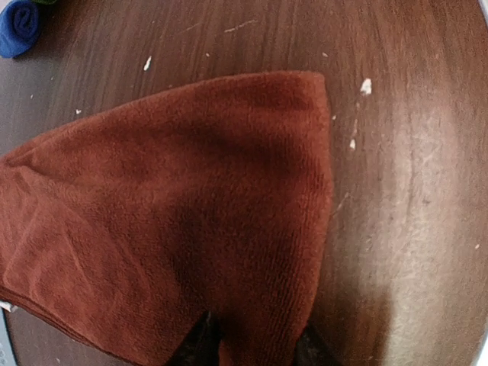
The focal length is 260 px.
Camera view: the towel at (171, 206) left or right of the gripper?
Left.
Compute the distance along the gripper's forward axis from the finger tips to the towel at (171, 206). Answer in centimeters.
3.1 cm.
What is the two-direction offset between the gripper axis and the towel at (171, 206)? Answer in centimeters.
Left by 3.5 cm, then up by 3.6 cm.
